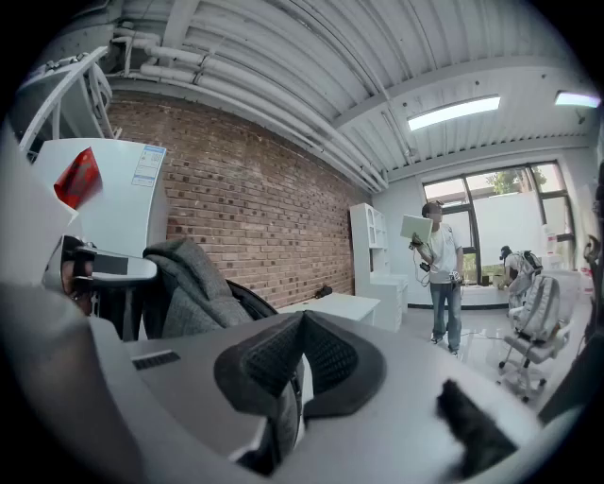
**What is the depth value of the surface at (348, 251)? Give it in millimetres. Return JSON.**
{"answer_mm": 2085}

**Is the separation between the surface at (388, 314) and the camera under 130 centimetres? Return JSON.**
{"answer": false}

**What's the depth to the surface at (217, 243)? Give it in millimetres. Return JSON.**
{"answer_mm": 906}

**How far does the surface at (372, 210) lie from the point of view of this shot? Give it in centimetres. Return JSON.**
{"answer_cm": 211.0}

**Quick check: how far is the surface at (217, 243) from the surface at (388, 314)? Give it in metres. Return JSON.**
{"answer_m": 2.096}

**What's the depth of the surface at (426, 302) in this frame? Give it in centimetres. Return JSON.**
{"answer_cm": 215.7}

